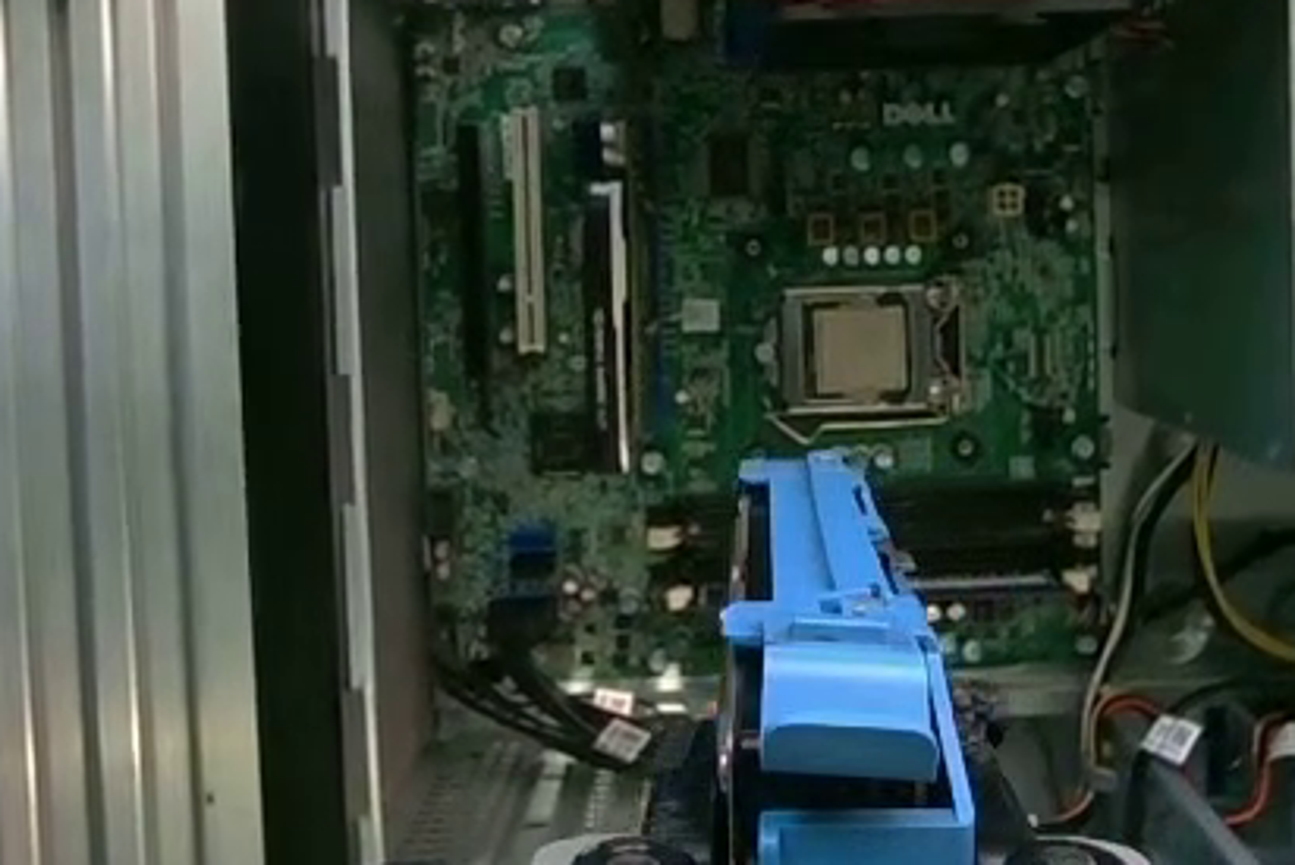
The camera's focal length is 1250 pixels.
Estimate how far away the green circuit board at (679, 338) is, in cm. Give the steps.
Actual span: about 24.3 cm
Edges: (421, 343), (1094, 330)
Span in the image = sqrt((1094 - 421)^2 + (343 - 330)^2) = 673 px
Distance from the camera = focal length * actual span / span in the image = 1250 * 24.3 / 673 = 45.1 cm
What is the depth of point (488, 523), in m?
0.447
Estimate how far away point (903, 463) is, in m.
0.452
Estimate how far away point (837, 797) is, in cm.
12.5
